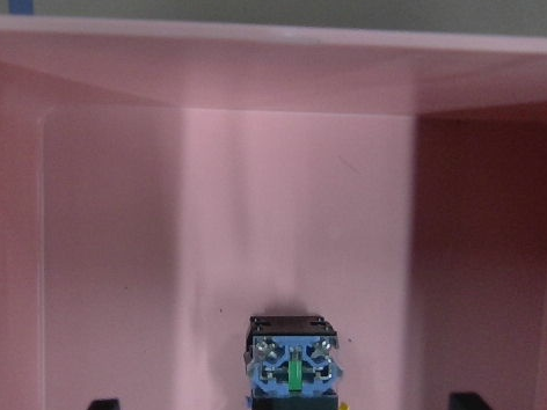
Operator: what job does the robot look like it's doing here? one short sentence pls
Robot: It seems to be picking a small part from a bin, or placing it there.
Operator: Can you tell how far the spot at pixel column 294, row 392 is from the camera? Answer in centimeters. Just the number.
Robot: 20.3
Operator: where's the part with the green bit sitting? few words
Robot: inside the pink bin
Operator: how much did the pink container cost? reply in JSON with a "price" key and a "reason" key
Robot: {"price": null, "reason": "can't tell the cost from a photo"}
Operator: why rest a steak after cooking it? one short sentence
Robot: Resting lets the juices settle so less runs out when you cut it.
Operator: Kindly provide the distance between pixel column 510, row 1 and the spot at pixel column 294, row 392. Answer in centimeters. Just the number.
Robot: 18.2
